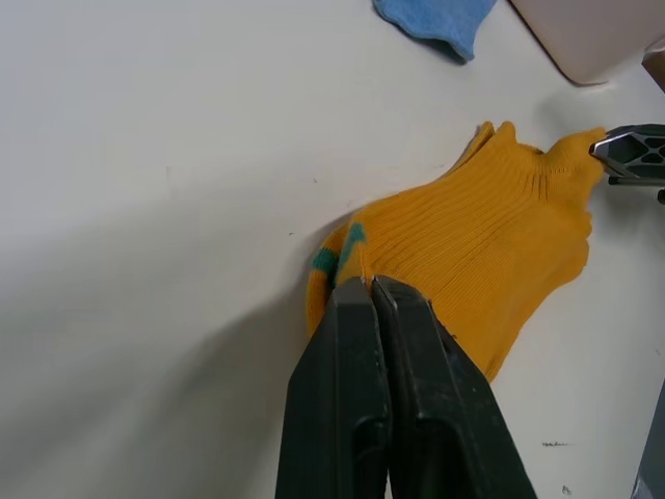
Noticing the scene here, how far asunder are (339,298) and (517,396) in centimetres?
12.3

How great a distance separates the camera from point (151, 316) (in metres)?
0.11

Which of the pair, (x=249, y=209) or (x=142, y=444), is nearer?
(x=142, y=444)

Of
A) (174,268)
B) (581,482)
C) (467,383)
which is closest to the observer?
(467,383)

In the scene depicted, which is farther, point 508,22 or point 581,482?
point 508,22

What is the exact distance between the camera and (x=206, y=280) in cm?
12.1

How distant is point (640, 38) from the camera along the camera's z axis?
1.089 ft

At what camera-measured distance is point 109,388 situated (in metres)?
0.10

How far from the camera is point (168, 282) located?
0.377 ft

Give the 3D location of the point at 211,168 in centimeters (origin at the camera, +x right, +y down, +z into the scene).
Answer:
(-4.2, -2.8, 14.0)

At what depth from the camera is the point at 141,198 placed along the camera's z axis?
0.403 feet

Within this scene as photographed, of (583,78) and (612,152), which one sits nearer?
(612,152)

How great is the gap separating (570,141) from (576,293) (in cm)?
9.0

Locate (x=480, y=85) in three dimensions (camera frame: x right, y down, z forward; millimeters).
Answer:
(103, -114, 282)

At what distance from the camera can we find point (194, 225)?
127 mm

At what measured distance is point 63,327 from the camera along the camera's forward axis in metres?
0.10

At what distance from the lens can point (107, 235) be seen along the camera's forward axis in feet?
0.37

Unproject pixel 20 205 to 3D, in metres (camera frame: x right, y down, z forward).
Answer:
(-0.082, -0.012, 0.106)

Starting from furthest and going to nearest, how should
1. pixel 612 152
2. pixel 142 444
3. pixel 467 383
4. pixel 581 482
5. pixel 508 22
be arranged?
pixel 508 22 → pixel 612 152 → pixel 581 482 → pixel 142 444 → pixel 467 383

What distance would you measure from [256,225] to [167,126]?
0.151 feet

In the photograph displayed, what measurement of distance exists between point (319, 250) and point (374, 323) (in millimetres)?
71

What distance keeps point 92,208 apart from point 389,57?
0.19m

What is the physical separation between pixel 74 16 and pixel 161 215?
0.08 metres
